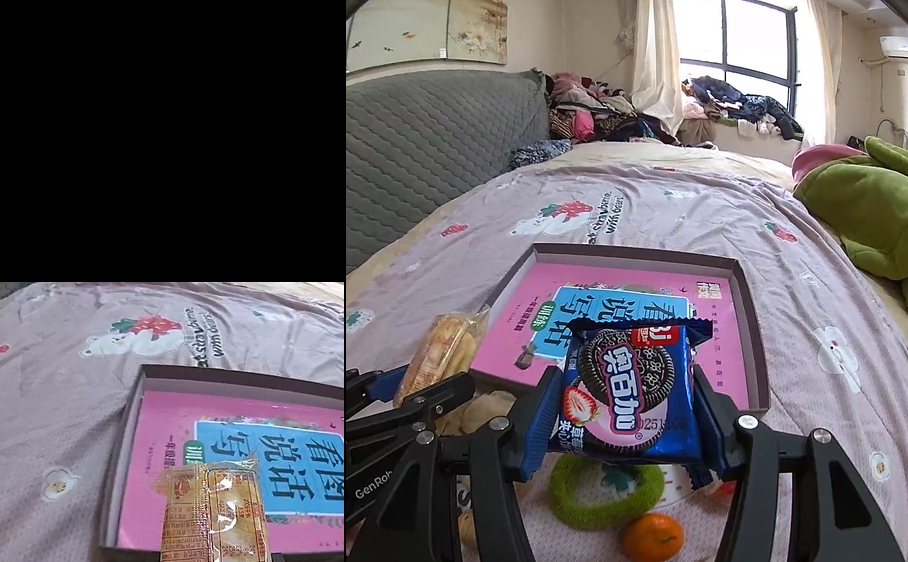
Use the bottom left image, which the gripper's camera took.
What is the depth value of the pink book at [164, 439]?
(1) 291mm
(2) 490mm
1
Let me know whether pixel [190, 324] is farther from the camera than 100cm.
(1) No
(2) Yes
1
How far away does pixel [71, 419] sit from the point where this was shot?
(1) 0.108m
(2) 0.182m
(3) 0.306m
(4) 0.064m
3
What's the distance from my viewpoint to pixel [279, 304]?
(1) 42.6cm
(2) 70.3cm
2
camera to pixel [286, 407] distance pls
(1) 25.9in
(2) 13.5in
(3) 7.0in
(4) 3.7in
2
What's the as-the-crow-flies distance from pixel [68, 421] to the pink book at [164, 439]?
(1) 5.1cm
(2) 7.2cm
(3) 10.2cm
3
